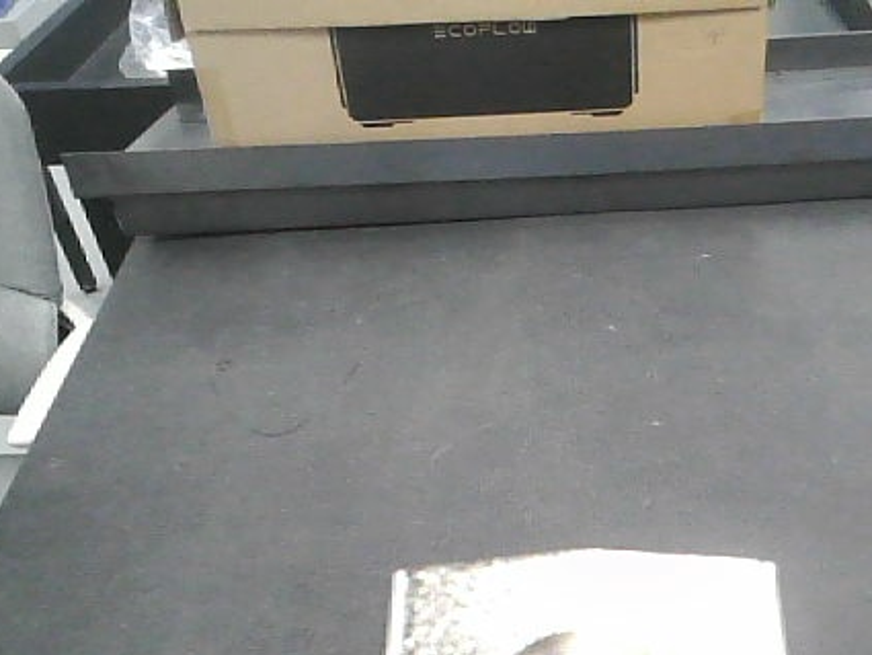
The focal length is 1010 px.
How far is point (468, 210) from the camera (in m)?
0.882
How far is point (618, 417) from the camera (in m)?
0.688
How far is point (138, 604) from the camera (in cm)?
57.9
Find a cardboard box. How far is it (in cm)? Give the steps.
Pixel: (292, 70)
Edges: (197, 72), (764, 72)
Size in the image = 764 − 197 = 567 px
Actual size ≈ 44.6 cm
Depth = focal length × actual size / size in the image = 1010 × 44.6 / 567 = 79.4 cm
